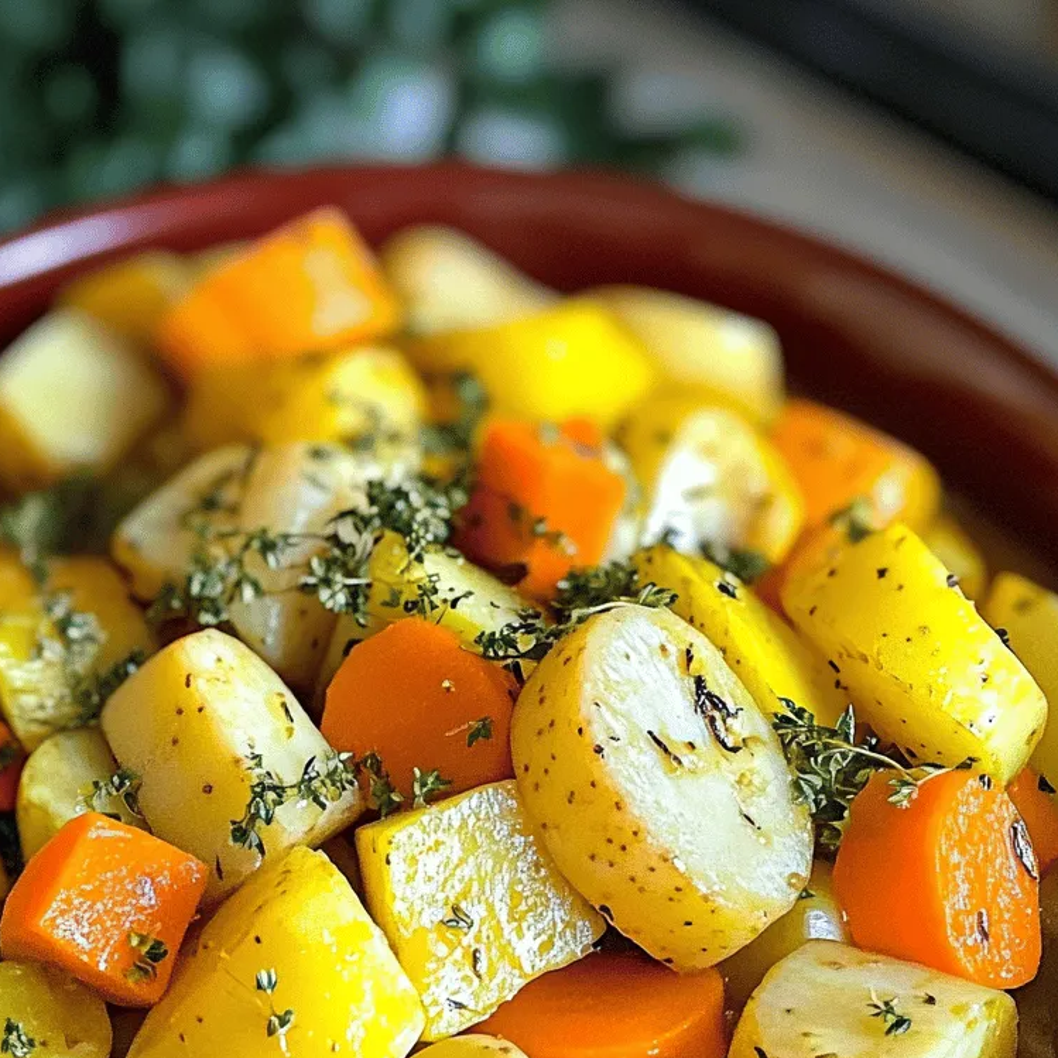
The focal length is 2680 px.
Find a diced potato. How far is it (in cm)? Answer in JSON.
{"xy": [660, 786], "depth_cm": 29.7}
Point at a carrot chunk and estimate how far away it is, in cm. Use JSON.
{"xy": [615, 1034], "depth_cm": 29.6}
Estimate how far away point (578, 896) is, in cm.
30.3
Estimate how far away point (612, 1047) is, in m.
0.29
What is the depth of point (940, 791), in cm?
29.9
